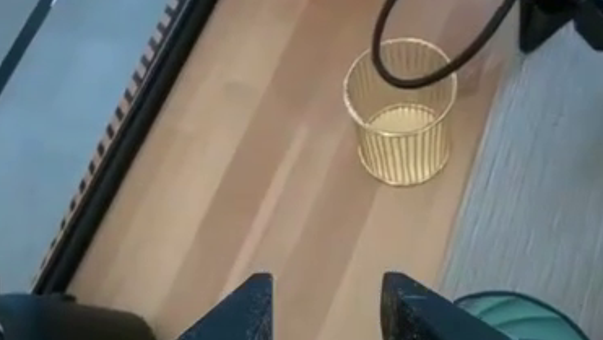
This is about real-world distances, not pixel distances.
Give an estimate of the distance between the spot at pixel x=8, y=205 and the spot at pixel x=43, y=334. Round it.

143 centimeters

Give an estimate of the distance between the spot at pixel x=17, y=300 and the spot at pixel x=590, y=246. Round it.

41 centimeters

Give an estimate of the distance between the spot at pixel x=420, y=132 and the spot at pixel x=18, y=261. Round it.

143 centimeters

